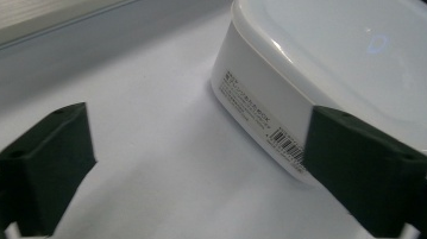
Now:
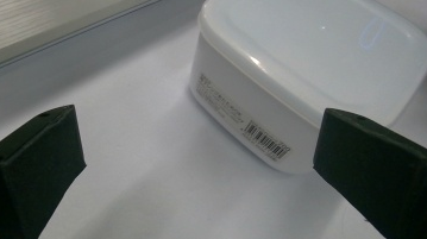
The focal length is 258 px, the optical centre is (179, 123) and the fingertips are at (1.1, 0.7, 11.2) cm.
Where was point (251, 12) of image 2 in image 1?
[289, 5]
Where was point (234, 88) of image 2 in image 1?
[265, 90]
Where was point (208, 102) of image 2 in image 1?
[231, 103]
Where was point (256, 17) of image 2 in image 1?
[293, 11]
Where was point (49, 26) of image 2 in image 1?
[61, 5]
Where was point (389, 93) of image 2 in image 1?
out of view
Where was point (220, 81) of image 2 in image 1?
[248, 80]
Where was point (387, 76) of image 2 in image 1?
out of view
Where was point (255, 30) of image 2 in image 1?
[291, 25]
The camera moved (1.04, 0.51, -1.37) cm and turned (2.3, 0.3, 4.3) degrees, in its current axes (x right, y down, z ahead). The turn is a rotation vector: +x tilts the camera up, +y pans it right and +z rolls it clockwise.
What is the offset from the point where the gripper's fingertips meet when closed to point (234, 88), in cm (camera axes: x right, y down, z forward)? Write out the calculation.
Match in image 1: (265, 90)
Lens distortion: small
Without the rotation = (265, 90) rotated by (-2.3, -0.3, -4.3) degrees = (261, 94)
Disparity in x = 261 - 234 = 27 px
Pixels from centre = 261 - 179 = 82 px
Depth = (focal length × move right - pixels from centre × move ahead) / disparity = (258 × 1.04 - 82 × (-1.37)) / 27 = (268.32 - (-112.34)) / 27 = 380.66 / 27 = 14.1 cm
Right of the camera = (x - centre x) × depth / focal length = (234 - 179) × 14.1 / 258 = 3.0 cm
Down from the camera = (y - centre y) × depth / focal length = (88 - 123) × 14.1 / 258 = -1.9 cm
Offset = (right, down, depth) - fingertips = (3.0, -1.9, 14.1) - (1.1, 0.7, 11.2) = (1.9, -2.6, 2.9) cm
Between the fingers? no
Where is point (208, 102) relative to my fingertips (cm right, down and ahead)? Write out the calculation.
Match in image 1: (231, 103)
Lens distortion: small
Without the rotation = (231, 103) rotated by (-2.3, -0.3, -4.3) degrees = (228, 110)
Disparity in x = 228 - 208 = 20 px
Pixels from centre = 228 - 179 = 49 px
Depth = (focal length × move right - pixels from centre × move ahead) / disparity = (258 × 1.04 - 49 × (-1.37)) / 20 = (268.32 - (-67.13)) / 20 = 335.45 / 20 = 16.8 cm
Right of the camera = (x - centre x) × depth / focal length = (208 - 179) × 16.8 / 258 = 1.9 cm
Down from the camera = (y - centre y) × depth / focal length = (102 - 123) × 16.8 / 258 = -1.4 cm
Offset = (right, down, depth) - fingertips = (1.9, -1.4, 16.8) - (1.1, 0.7, 11.2) = (0.8, -2.1, 5.6) cm
Between the fingers? no
